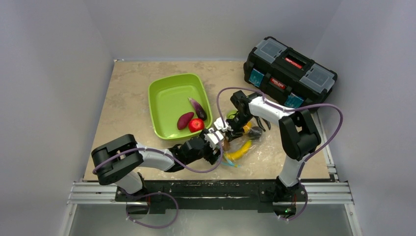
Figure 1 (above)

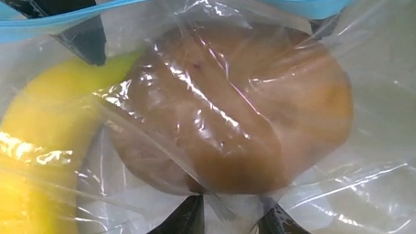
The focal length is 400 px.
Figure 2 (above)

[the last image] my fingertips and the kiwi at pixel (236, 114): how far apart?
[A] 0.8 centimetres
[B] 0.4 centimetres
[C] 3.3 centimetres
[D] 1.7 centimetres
[C]
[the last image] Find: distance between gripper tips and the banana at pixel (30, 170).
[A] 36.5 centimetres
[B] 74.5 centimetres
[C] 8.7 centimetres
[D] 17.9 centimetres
[C]
